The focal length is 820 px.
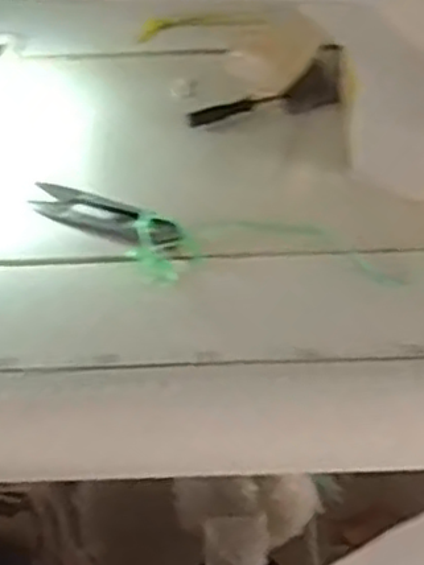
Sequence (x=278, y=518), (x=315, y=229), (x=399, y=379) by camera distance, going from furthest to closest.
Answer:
1. (x=278, y=518)
2. (x=315, y=229)
3. (x=399, y=379)

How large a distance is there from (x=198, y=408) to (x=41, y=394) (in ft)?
0.25

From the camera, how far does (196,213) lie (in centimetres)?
45.5

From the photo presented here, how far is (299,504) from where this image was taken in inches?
21.66

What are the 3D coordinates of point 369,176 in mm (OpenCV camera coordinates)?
(89, -60, 462)

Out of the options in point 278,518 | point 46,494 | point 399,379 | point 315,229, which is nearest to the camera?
point 399,379

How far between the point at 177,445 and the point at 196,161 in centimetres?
16.8

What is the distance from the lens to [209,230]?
449 millimetres

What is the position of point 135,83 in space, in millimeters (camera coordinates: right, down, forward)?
(-49, -126, 517)

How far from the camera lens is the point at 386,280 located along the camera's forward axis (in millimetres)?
425

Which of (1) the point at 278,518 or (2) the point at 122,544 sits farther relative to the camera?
(2) the point at 122,544

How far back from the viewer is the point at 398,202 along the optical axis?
1.476 feet

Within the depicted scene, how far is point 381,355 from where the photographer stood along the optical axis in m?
0.40

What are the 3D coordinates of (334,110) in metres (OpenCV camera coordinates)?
(0.075, -0.105, 0.497)

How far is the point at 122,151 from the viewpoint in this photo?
484 mm

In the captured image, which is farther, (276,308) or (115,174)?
(115,174)

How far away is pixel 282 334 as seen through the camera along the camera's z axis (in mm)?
408

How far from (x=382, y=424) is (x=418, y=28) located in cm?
18.5

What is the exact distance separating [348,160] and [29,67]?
218 millimetres

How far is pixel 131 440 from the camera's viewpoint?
39.9 cm

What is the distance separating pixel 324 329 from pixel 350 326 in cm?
1.3

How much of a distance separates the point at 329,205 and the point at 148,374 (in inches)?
5.55

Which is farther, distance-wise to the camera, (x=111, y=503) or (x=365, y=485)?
(x=111, y=503)
